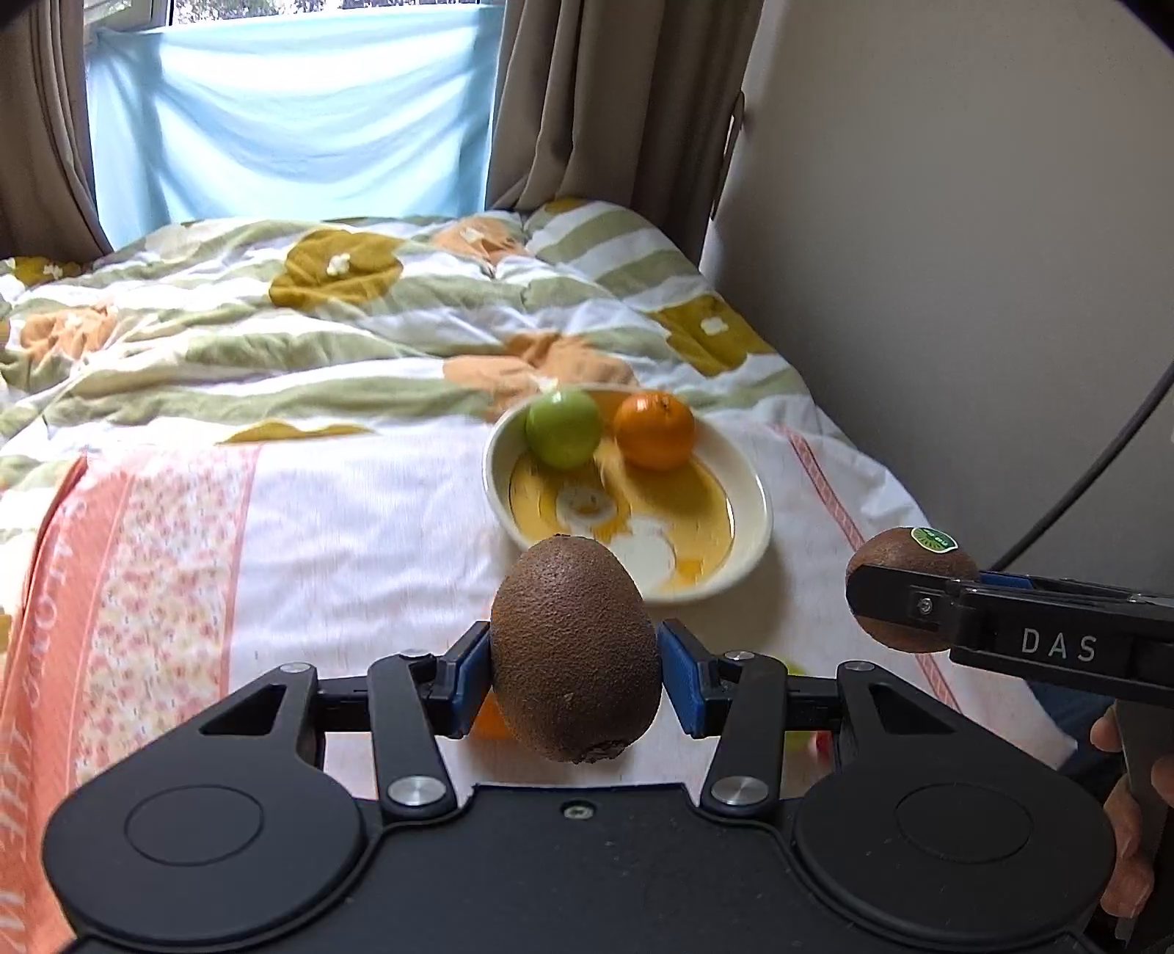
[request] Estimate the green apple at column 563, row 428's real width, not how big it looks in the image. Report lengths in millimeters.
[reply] 56 mm
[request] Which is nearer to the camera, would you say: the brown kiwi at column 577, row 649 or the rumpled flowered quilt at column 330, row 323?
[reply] The brown kiwi
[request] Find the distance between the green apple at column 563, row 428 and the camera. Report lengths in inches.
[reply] 14.5 in
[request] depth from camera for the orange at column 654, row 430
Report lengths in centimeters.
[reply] 38.0 cm
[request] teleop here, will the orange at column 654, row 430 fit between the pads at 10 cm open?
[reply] Yep
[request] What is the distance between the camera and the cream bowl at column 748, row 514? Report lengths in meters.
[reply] 0.377 m
